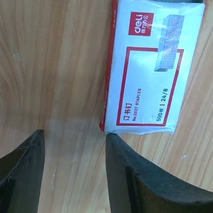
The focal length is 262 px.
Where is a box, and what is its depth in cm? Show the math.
Location: (145, 74)
Endpoints: (144, 134), (158, 2)
Size in the image = √((158 − 144)² + (134 − 2)²) = 133 px
True size ≈ 6.6 cm
Depth = focal length × true size / size in the image = 262 × 6.6 / 133 = 13.0 cm
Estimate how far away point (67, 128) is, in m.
0.151
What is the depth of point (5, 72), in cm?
13.5
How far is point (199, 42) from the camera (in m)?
0.131
